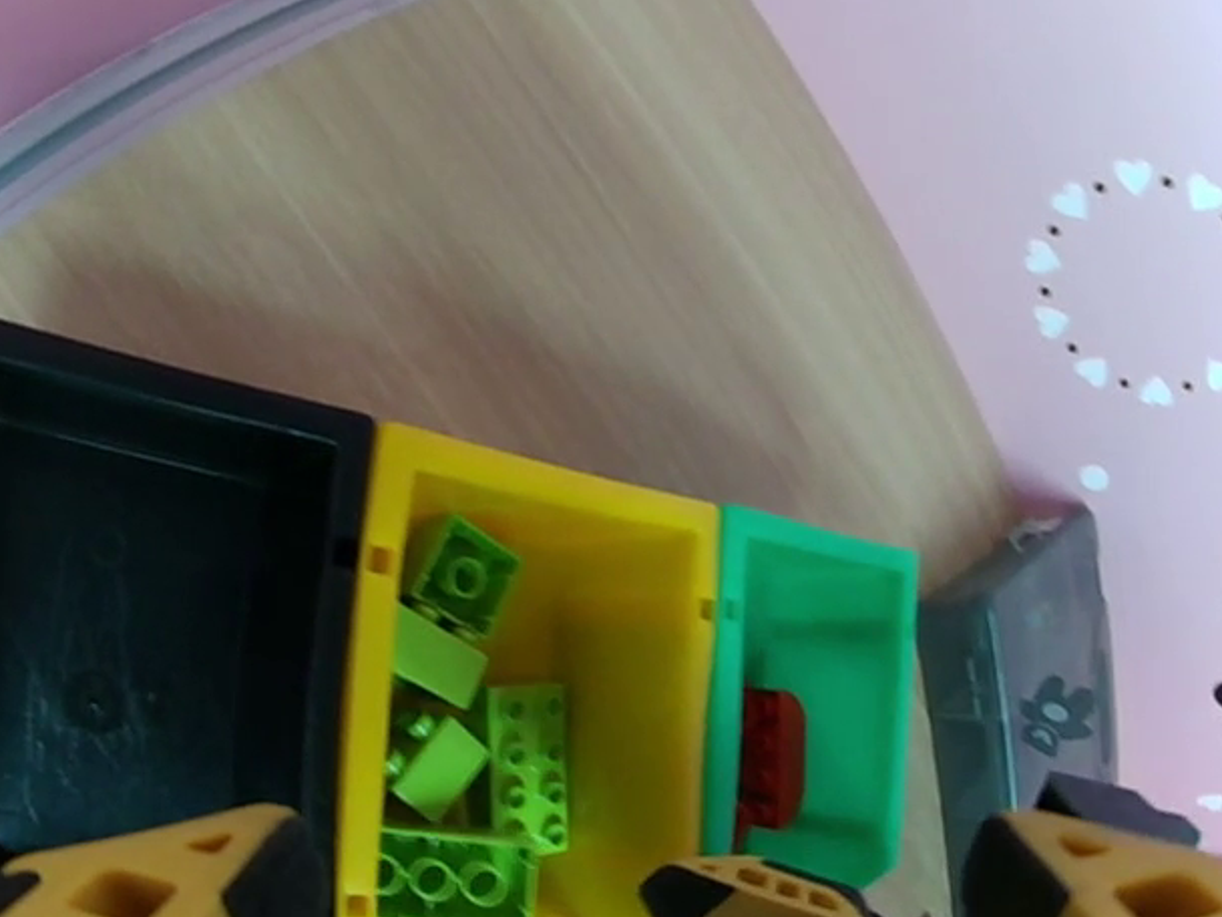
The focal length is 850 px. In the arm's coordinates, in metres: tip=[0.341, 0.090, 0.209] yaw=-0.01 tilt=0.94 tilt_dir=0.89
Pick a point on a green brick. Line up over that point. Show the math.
Green brick: at (433, 656)
Where the gripper would land: (307, 731)
Error right in the picture ≈ 0.055 m
Error up in the picture ≈ 0.018 m
Picture right, in the arm's axes = (cos(yaw), sin(yaw)) = (cos(-0.01), sin(-0.01)) = (1.000, -0.010)
Picture up, in the arm's axes = (-sin(yaw), cos(yaw)) = (0.010, 1.000)
Move = error right * picture right + error up * picture up = 0.055 * (1.000, -0.010) + 0.018 * (0.010, 1.000) = (0.055, 0.017) m
Goal = tip + move = (0.341, 0.090) + (0.055, 0.017) = (0.396, 0.107) m
Length of the move = sqrt(0.055^2 + 0.017^2) = 0.058 m
Already lined up (within 0.02 m)? 0.058 >= 0.02, so no
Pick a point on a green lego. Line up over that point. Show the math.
Green lego: at (449, 881)
Where the gripper would land: (307, 731)
Error right in the picture ≈ 0.054 m
Error up in the picture ≈ -0.054 m
Picture right, in the arm's axes = (cos(yaw), sin(yaw)) = (cos(-0.01), sin(-0.01)) = (1.000, -0.010)
Picture up, in the arm's axes = (-sin(yaw), cos(yaw)) = (0.010, 1.000)
Move = error right * picture right + error up * picture up = 0.054 * (1.000, -0.010) + (-0.054) * (0.010, 1.000) = (0.053, -0.055) m
Goal = tip + move = (0.341, 0.090) + (0.053, -0.055) = (0.394, 0.035) m
Length of the move = sqrt(0.053^2 + (-0.055)^2) = 0.076 m
Already lined up (within 0.02 m)? 0.076 >= 0.02, so no
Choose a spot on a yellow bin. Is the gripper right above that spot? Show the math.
Yellow bin: at (612, 602)
Where the gripper would land: (307, 731)
Error right in the picture ≈ 0.124 m
Error up in the picture ≈ 0.036 m
Picture right, in the arm's axes = (cos(yaw), sin(yaw)) = (cos(-0.01), sin(-0.01)) = (1.000, -0.010)
Picture up, in the arm's axes = (-sin(yaw), cos(yaw)) = (0.010, 1.000)
Move = error right * picture right + error up * picture up = 0.124 * (1.000, -0.010) + 0.036 * (0.010, 1.000) = (0.124, 0.035) m
Goal = tip + move = (0.341, 0.090) + (0.124, 0.035) = (0.465, 0.125) m
Length of the move = sqrt(0.124^2 + 0.035^2) = 0.129 m
Lined up (within 0.02 m)? 0.129 >= 0.02, so no
